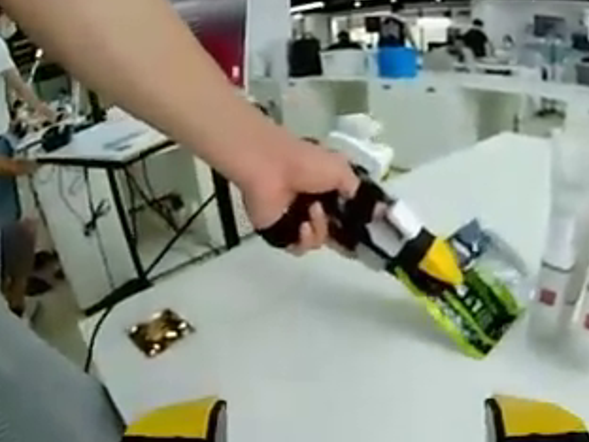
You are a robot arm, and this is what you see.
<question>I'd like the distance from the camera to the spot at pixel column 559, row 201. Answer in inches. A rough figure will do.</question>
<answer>Estimated at 11 in.</answer>
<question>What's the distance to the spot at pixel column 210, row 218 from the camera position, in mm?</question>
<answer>2118 mm or so.</answer>
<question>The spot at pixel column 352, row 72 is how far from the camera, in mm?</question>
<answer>About 3266 mm.</answer>
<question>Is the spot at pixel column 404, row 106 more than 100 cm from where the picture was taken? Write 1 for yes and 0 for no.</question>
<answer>1</answer>
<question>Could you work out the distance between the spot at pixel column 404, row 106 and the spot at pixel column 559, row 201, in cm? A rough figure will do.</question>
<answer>It comes to 276 cm.</answer>
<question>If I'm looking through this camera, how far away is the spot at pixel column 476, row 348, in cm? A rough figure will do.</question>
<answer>Roughly 32 cm from the viewpoint.</answer>
